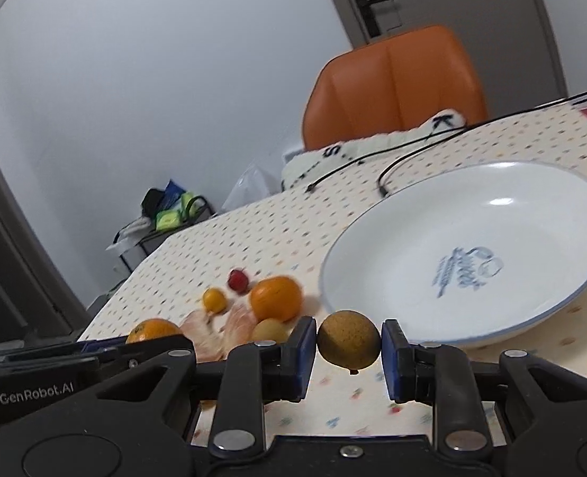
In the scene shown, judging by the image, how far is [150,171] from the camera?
83.82 inches

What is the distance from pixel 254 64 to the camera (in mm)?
1713

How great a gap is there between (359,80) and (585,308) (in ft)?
2.793

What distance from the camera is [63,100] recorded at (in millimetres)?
2025

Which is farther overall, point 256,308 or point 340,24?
point 340,24

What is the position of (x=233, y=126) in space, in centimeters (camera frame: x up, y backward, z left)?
(54.6, -189.1, 30.7)

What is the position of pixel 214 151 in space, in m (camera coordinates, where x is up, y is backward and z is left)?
(0.440, -1.977, 0.412)

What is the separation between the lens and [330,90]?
0.951m

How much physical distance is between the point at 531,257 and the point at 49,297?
3177 mm

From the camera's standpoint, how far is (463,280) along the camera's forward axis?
0.825 feet

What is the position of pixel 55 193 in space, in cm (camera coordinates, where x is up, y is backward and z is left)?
(29.8, -239.7, 167.9)

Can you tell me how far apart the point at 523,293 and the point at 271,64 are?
5.628 feet

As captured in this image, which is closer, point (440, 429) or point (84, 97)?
point (440, 429)

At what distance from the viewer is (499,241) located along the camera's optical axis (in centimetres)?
26.7

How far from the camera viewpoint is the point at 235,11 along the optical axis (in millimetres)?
1601

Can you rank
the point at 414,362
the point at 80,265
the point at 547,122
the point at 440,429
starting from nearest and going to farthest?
1. the point at 440,429
2. the point at 414,362
3. the point at 547,122
4. the point at 80,265

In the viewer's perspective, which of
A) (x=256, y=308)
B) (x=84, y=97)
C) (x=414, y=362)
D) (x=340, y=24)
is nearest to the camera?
(x=414, y=362)

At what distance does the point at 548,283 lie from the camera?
0.206 m

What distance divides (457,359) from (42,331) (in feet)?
11.993

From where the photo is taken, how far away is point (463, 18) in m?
1.375

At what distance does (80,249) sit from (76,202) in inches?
15.31

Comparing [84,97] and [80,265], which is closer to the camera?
[84,97]

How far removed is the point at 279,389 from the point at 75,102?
2.480 m
